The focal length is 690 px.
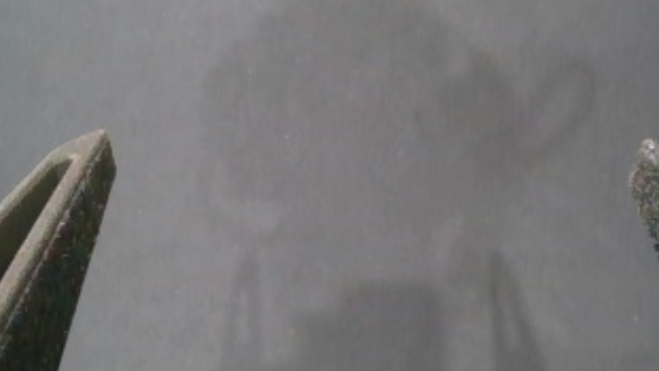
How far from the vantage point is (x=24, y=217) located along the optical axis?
9.7cm

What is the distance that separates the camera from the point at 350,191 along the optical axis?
11.46 inches

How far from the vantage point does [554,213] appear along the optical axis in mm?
285

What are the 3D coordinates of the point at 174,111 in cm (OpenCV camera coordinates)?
(-6.8, -3.3, 29.9)

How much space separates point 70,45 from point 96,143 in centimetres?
21.3

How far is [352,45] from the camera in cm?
29.7

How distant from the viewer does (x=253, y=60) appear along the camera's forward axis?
29.9 cm

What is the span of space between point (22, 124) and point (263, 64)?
0.365ft

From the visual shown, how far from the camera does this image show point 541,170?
0.287m

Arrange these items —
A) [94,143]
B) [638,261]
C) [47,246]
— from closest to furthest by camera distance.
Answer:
[47,246]
[94,143]
[638,261]

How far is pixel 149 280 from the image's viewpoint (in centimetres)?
29.3

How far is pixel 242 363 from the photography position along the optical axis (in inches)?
11.29

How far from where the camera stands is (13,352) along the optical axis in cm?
8.1

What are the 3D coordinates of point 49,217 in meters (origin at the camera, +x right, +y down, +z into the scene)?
(-0.040, 0.004, 0.096)

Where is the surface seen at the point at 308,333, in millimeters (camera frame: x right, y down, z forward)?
(-9, 61, 286)

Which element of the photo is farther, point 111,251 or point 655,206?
point 111,251

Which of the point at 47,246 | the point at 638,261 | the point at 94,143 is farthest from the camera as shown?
the point at 638,261

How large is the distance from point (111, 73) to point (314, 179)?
0.103 meters

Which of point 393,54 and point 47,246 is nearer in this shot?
point 47,246

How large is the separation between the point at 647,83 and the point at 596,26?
3.2 centimetres

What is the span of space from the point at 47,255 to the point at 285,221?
0.655ft

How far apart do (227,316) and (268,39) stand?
0.121 metres
